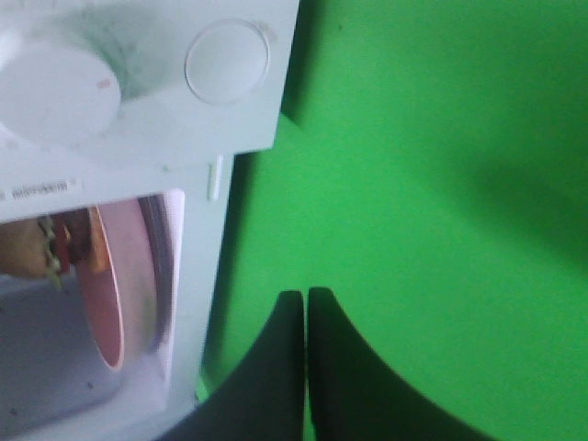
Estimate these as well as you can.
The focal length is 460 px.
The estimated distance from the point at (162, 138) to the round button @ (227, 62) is 0.040 m.
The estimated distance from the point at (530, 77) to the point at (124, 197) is 0.156 m.
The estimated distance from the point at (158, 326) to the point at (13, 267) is 0.120 m.
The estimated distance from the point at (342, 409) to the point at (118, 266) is 0.256 m.
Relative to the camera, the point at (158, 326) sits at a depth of 0.349 m.
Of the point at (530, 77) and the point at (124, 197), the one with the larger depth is the point at (124, 197).
